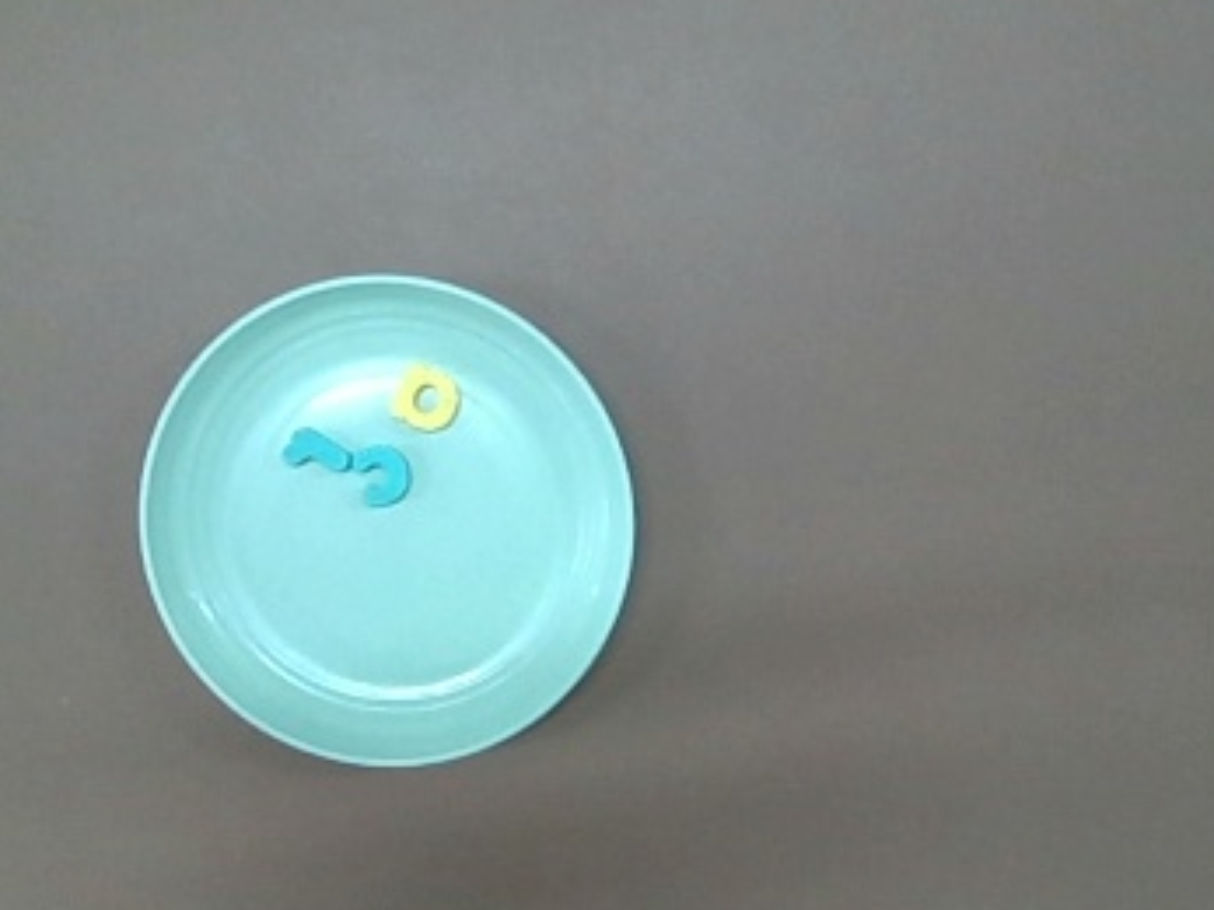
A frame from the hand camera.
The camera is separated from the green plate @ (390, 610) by 566 millimetres.
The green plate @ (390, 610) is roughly 197 millimetres across.
